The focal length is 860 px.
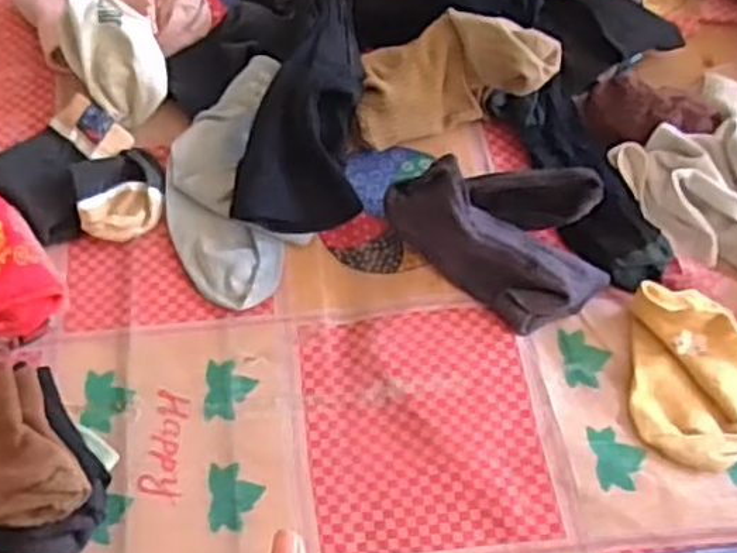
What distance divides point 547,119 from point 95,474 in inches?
16.20

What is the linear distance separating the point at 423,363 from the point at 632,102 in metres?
0.26

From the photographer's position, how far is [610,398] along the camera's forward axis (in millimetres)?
588

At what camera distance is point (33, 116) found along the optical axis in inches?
26.11

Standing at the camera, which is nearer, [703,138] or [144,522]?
[144,522]

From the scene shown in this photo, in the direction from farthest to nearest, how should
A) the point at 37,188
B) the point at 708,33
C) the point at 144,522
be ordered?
the point at 708,33 → the point at 37,188 → the point at 144,522

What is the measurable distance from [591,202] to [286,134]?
0.21 m

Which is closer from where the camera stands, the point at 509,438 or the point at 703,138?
the point at 509,438

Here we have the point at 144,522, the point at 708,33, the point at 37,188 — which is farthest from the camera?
the point at 708,33

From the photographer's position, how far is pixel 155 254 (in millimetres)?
614

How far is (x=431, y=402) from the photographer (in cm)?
57.2

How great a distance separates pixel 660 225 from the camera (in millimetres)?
636

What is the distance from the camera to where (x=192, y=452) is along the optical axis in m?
0.55

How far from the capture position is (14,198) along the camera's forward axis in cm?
60.8

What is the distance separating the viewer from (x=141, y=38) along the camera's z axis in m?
0.63

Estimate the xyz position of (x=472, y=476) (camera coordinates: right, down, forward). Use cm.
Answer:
(6.3, 12.2, 55.5)

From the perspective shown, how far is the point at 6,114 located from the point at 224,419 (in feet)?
1.02

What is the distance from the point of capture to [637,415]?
0.58 m

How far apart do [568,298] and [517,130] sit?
0.512 feet

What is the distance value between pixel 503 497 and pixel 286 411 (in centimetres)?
14.4

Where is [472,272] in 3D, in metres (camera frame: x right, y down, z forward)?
(0.069, -0.003, 0.593)

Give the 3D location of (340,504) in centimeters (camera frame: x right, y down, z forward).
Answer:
(-1.9, 14.0, 54.8)

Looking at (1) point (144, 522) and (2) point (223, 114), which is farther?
(2) point (223, 114)
